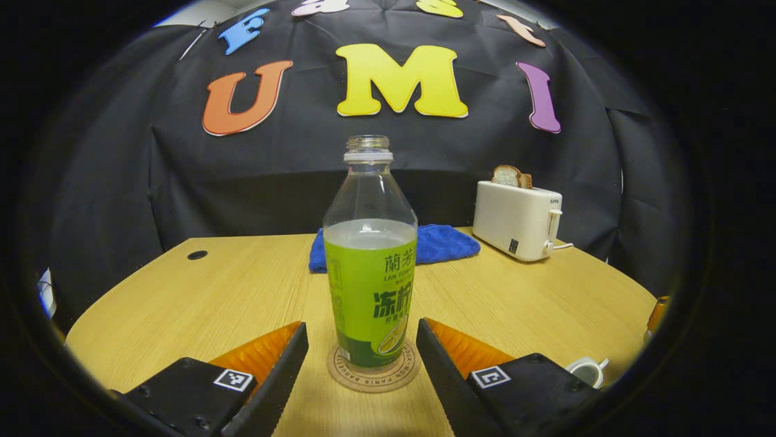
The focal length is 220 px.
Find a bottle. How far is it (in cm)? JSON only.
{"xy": [370, 220], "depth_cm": 12.0}
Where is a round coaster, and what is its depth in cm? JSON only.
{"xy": [370, 380], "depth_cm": 15.2}
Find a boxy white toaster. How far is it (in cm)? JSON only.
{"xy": [516, 211], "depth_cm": 33.7}
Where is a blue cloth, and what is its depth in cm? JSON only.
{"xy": [446, 244], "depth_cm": 40.3}
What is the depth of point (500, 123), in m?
0.45
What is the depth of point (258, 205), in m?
0.54
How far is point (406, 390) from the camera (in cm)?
14.1
